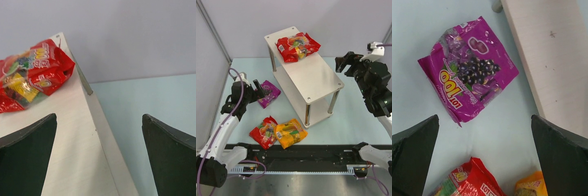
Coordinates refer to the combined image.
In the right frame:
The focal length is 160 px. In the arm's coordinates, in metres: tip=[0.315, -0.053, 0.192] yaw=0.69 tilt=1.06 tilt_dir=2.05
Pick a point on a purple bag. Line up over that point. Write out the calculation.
Purple bag: at (469, 83)
Going straight down, the gripper lands at: (458, 120)
Error right in the image ≈ 0.016 m
Error up in the image ≈ 0.062 m
Image right, in the arm's axes = (cos(yaw), sin(yaw)) = (cos(0.69), sin(0.69)) = (0.771, 0.637)
Image up, in the arm's axes = (-sin(yaw), cos(yaw)) = (-0.637, 0.771)
Move = error right * image right + error up * image up = 0.016 * (0.771, 0.637) + 0.062 * (-0.637, 0.771) = (-0.027, 0.058) m
Goal = tip + move = (0.315, -0.053) + (-0.027, 0.058) = (0.288, 0.005) m
Length of the move = sqrt((-0.027)^2 + 0.058^2) = 0.064 m
Lined up before moving (within 0.02 m)? 0.064 >= 0.02, so no
